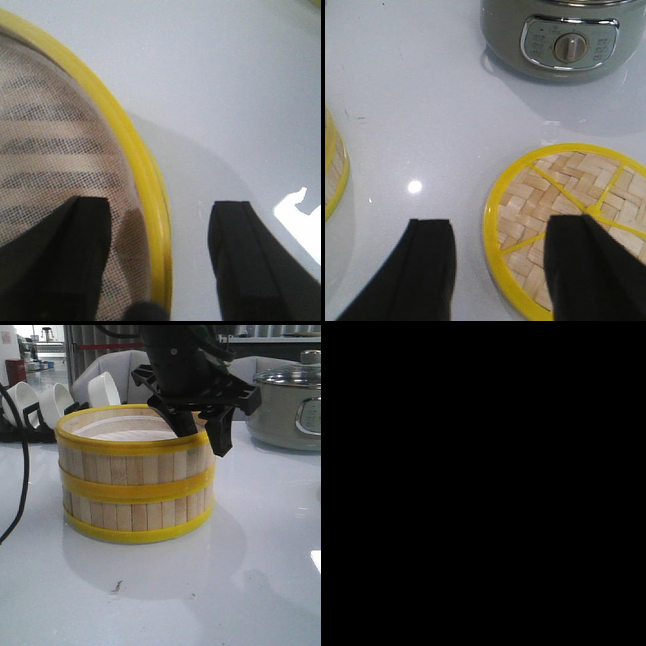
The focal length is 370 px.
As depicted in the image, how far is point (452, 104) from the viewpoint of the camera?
520mm

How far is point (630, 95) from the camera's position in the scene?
53.6 cm

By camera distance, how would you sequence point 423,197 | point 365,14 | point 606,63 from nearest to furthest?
point 423,197
point 606,63
point 365,14

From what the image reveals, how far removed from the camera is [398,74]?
21.73 inches

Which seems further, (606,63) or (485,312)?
(606,63)

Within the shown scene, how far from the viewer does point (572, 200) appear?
15.59 inches

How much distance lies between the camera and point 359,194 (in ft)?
1.43

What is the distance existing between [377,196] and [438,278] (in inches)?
14.65

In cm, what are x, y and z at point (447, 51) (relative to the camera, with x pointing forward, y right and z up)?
(58.4, -6.0, 17.2)

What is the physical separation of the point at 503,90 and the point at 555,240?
1.492 ft

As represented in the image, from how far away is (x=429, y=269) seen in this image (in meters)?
0.09

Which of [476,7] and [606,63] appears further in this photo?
[476,7]

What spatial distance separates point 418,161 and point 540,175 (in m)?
0.15

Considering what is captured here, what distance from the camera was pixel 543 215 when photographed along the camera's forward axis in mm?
390

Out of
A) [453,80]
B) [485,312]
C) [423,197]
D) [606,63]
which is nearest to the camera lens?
[485,312]

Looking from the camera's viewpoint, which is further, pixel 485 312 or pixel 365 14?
pixel 365 14

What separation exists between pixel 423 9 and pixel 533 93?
0.27 m

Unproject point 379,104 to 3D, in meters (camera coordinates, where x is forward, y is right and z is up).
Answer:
(0.518, -0.147, 0.078)

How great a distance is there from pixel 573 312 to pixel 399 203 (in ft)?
1.22

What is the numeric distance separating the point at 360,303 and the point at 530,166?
369mm

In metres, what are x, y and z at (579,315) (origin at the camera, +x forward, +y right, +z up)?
(0.079, 0.019, -0.032)

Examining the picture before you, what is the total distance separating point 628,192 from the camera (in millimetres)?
409

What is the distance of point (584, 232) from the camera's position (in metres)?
0.10
